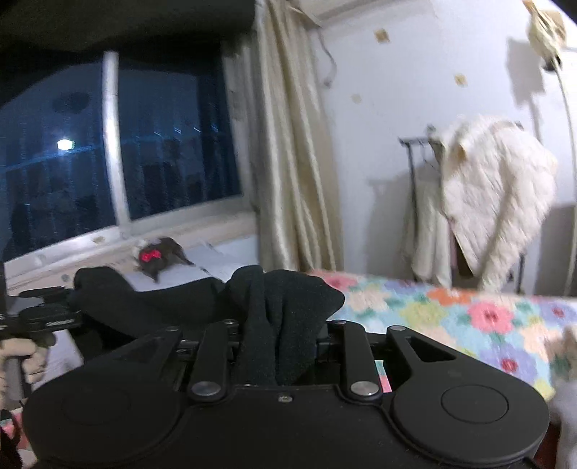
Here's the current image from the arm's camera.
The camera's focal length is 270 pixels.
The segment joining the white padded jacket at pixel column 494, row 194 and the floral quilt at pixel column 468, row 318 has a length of 50.8 centimeters.
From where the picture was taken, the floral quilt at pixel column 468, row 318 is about 58.4 centimeters away.
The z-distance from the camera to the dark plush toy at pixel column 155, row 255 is 79.3 centimeters.
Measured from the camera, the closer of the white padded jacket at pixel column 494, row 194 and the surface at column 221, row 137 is the white padded jacket at pixel column 494, row 194.
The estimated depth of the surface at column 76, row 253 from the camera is 80.2 centimeters.
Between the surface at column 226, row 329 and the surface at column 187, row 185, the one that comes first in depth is the surface at column 226, row 329.
